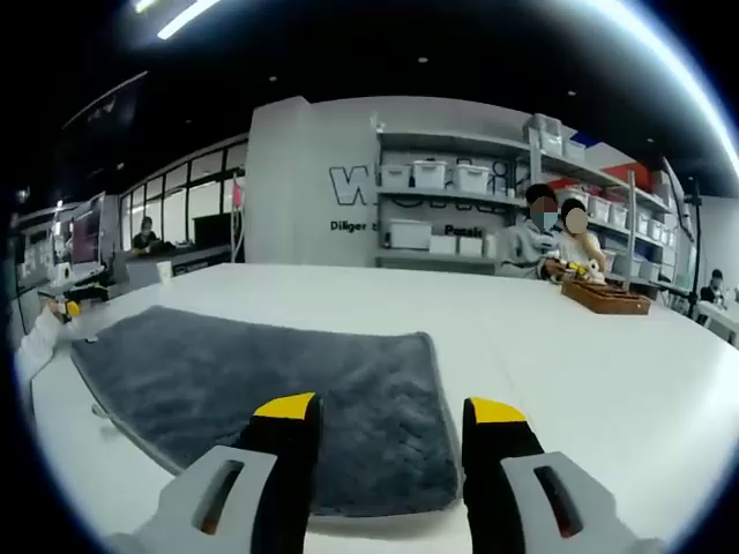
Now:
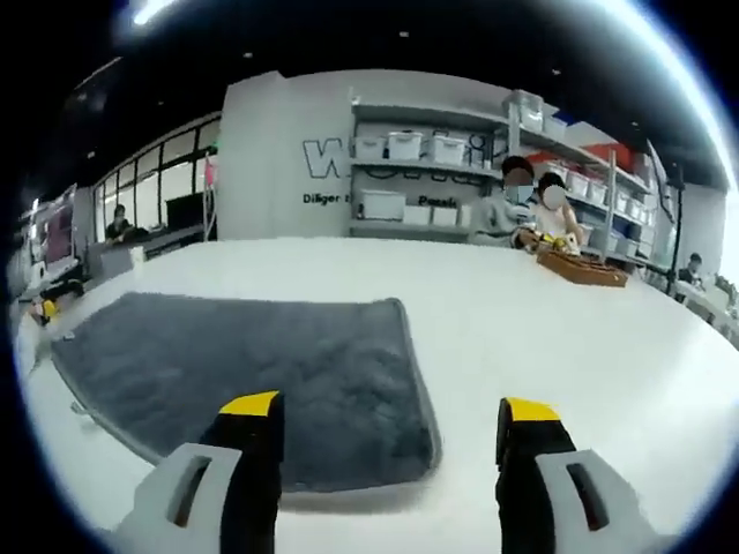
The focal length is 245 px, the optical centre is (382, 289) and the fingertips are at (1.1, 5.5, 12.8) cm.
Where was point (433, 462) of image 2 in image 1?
[458, 492]
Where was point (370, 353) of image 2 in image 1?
[398, 387]
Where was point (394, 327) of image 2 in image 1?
[422, 361]
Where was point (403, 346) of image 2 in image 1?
[432, 381]
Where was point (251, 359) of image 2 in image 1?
[280, 385]
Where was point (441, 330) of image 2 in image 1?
[468, 364]
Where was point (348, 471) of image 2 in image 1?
[376, 499]
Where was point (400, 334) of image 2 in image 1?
[428, 368]
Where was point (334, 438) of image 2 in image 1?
[363, 467]
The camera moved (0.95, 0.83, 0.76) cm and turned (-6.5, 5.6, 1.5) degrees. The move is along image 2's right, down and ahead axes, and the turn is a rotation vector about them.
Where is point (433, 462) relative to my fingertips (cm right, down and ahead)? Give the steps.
In image 1: (458, 492)
Lens distortion: too large to triangulate
Estimated depth ≈ 14.0 cm
Right of the camera ≈ 3.6 cm
Down from the camera ≈ 12.4 cm
From the fingertips = (right, down, depth) - fingertips = (3.6, 12.4, 14.0) - (1.1, 5.5, 12.8) = (2.5, 6.9, 1.2) cm
Is that point where the fingertips would close? no
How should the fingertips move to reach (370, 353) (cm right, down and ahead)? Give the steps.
In image 1: (398, 387)
Lens distortion: small
Without the rotation = (398, 387) rotated by (6.5, -5.6, -1.5) degrees = (376, 356)
Shift in x = 376 - 370 = 6 px, too small to triangulate
Estimated depth ≈ 26.8 cm
Right of the camera ≈ -1.4 cm
Down from the camera ≈ 7.3 cm
From the fingertips = (right, down, depth) - fingertips = (-1.4, 7.3, 26.8) - (1.1, 5.5, 12.8) = (-2.5, 1.8, 14.0) cm
Is that point where the fingertips would close? no
